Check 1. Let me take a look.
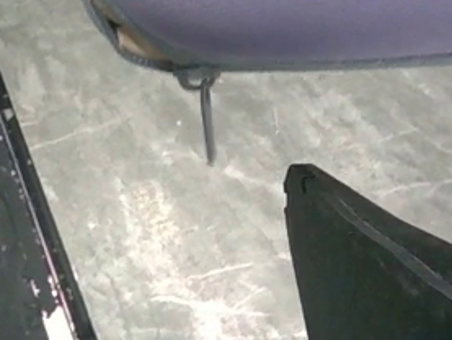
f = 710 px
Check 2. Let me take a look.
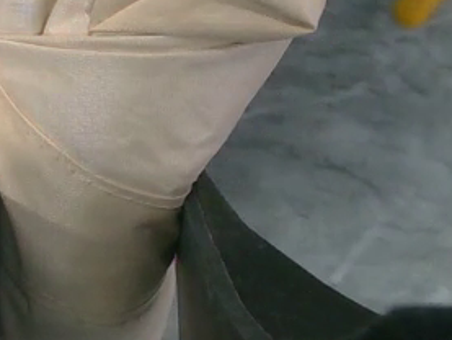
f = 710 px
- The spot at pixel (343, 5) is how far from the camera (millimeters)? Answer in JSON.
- {"estimate_mm": 237}
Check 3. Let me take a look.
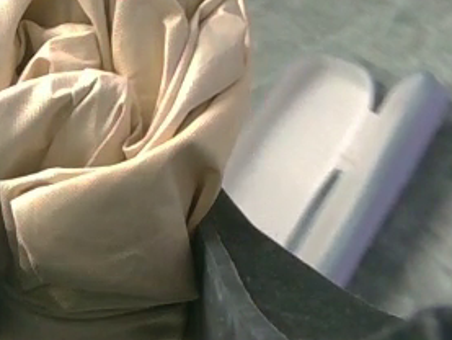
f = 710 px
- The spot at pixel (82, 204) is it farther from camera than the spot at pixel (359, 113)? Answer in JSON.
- {"estimate": false}
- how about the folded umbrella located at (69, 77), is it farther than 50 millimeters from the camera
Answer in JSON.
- {"estimate": true}
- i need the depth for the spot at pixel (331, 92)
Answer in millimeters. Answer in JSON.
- {"estimate_mm": 544}
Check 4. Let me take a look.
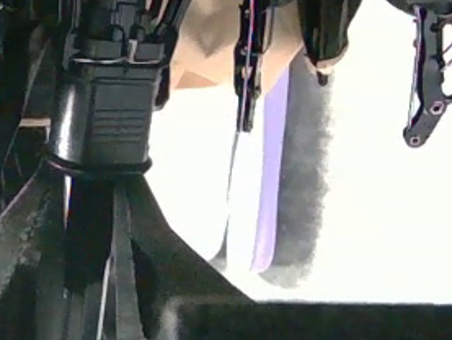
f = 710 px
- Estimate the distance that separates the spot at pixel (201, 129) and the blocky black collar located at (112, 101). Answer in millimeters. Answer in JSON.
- {"estimate_mm": 486}
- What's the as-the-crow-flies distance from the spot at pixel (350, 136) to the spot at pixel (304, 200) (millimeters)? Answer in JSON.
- {"estimate_mm": 57}
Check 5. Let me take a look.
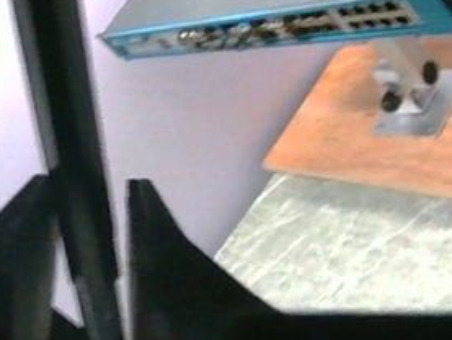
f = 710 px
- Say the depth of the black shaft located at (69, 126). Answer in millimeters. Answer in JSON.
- {"estimate_mm": 123}
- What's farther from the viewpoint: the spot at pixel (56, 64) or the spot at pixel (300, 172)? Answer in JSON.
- {"estimate": "spot at pixel (300, 172)"}
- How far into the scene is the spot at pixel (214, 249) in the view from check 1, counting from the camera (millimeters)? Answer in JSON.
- {"estimate_mm": 348}
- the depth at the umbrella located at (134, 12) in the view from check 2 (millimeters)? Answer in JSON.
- {"estimate_mm": 99}
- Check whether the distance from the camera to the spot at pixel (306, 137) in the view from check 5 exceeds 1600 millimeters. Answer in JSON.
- {"estimate": false}
